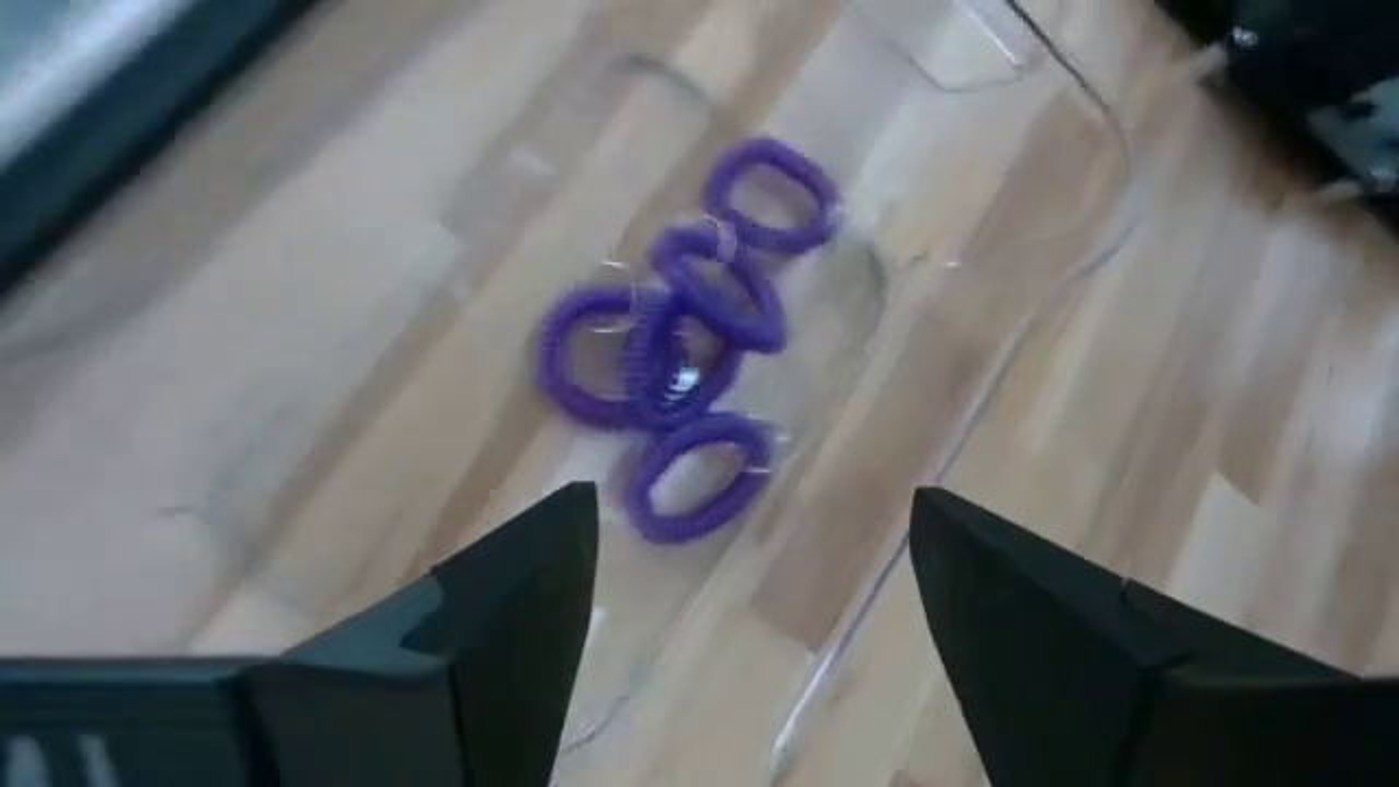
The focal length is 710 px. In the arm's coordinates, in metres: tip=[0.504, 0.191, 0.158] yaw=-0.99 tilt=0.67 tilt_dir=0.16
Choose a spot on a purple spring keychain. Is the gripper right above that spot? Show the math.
Purple spring keychain: pixel (667, 527)
Spot straight below the gripper: (606, 557)
Error right in the image ≈ 0.020 m
Error up in the image ≈ 0.011 m
Image right, in the arm's axes = (cos(yaw), sin(yaw)) = (cos(-0.99), sin(-0.99)) = (0.549, -0.836)
Image up, in the arm's axes = (-sin(yaw), cos(yaw)) = (0.836, 0.549)
Move = error right * image right + error up * image up = 0.020 * (0.549, -0.836) + 0.011 * (0.836, 0.549) = (0.020, -0.011) m
New position = tip + move = (0.504, 0.191) + (0.020, -0.011) = (0.524, 0.180) m
Length of the move = sqrt(0.020^2 + (-0.011)^2) = 0.023 m
Lined up (within 0.02 m)? 0.023 >= 0.02, so no
